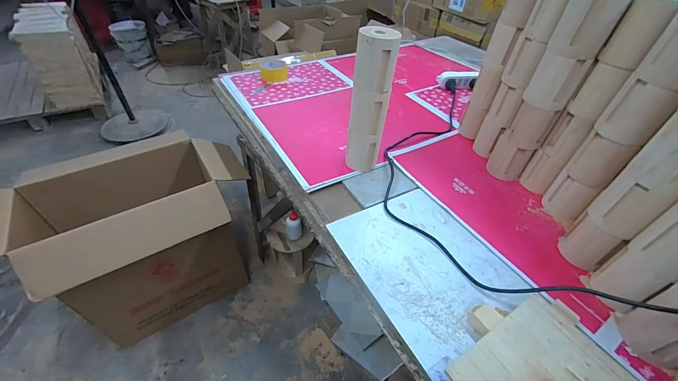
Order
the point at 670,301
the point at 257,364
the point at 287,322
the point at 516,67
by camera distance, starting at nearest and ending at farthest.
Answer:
the point at 670,301, the point at 516,67, the point at 257,364, the point at 287,322

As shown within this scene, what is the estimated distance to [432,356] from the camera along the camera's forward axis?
1.396 feet

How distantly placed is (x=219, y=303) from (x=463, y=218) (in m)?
0.99

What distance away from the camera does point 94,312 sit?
2.793 ft

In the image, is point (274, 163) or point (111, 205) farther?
point (111, 205)

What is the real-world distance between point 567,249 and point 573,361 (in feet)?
0.75

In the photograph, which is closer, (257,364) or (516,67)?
(516,67)

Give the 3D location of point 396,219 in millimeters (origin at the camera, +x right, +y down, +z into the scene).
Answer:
(120, 60, 611)

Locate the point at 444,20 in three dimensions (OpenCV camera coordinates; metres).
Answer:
(0.874, -1.410, 2.428)

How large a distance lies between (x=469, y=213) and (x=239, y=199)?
1.22 metres

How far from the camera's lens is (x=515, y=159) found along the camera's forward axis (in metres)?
0.68

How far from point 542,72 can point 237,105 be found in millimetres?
806

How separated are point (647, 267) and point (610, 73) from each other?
321 millimetres

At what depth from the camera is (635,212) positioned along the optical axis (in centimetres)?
44.8

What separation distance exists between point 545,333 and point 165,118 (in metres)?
2.43

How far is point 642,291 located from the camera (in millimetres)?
440

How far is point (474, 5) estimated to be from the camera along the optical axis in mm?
2165

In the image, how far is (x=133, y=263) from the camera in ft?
2.65

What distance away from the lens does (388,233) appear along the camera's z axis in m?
0.59

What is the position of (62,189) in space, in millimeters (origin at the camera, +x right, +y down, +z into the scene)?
(-800, -3, 849)

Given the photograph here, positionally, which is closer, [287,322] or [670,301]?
[670,301]

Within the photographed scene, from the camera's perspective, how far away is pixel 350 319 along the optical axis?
1032 mm

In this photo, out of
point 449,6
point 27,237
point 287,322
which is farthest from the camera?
point 449,6
